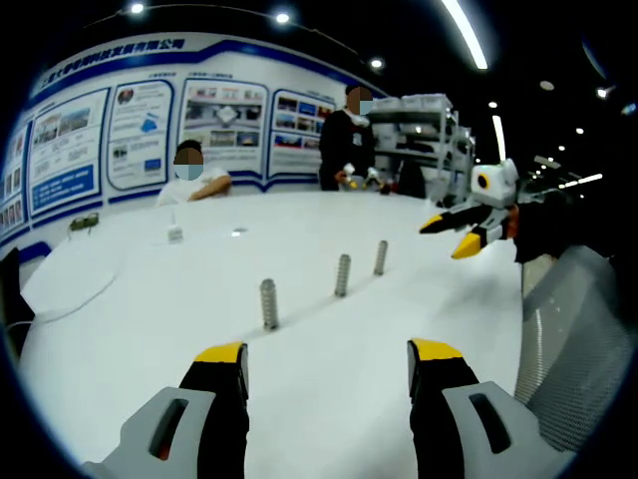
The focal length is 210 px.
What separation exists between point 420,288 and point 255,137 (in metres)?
2.234

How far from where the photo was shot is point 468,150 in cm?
258.3

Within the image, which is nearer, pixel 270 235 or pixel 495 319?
pixel 495 319

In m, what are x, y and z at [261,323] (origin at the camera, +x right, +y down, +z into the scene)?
(-0.068, 0.087, 0.214)

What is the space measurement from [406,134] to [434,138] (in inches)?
21.47

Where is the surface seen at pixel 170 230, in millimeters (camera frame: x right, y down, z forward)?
(-322, -31, 362)

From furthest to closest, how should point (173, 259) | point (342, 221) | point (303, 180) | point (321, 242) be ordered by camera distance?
point (303, 180) → point (342, 221) → point (321, 242) → point (173, 259)

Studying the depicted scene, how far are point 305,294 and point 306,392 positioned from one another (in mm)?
146

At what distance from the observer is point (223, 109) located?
5.293 ft

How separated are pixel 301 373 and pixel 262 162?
7.600 feet

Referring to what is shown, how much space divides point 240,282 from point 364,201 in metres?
0.944

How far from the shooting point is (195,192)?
106.2 cm

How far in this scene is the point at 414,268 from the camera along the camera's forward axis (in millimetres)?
372

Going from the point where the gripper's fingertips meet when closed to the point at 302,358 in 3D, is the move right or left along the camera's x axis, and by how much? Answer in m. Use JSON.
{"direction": "left", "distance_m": 0.023}

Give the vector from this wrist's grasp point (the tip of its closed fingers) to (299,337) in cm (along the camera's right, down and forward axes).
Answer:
(-2.8, 3.7, 8.6)

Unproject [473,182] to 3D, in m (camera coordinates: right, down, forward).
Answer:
(0.254, -0.107, 0.284)

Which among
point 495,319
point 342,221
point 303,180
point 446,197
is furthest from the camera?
point 303,180

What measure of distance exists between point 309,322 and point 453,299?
0.725 ft

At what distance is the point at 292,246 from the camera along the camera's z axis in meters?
0.429

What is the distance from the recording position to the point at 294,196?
43.37 inches

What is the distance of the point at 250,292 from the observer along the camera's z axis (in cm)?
26.7

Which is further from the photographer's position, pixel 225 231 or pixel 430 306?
pixel 225 231

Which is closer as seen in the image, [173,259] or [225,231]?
[173,259]

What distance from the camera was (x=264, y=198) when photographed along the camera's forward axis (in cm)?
100.2

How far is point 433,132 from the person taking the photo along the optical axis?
10.193 feet

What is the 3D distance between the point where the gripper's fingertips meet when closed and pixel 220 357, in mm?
63

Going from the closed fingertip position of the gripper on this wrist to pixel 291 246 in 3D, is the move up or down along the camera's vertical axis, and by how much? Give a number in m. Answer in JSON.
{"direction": "up", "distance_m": 0.054}
